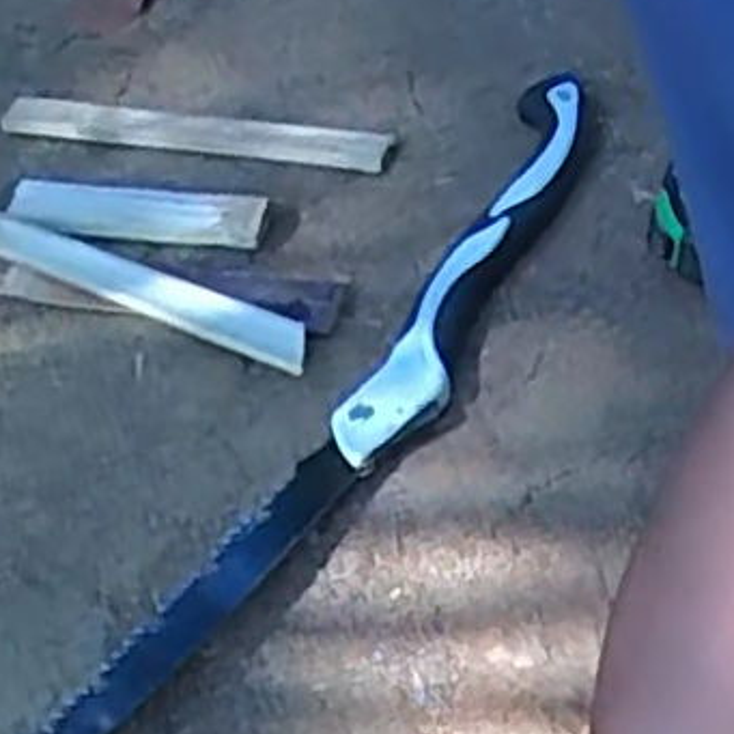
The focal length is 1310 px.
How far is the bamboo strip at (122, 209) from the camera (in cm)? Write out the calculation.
Endpoints: (6, 206), (264, 224)
Actual span: about 17.1 cm
Apparent span = sqrt((264 - 6)^2 + (224 - 206)^2) = 259 px
Depth = focal length * actual span / apparent span = 1310 * 17.1 / 259 = 86.5 cm
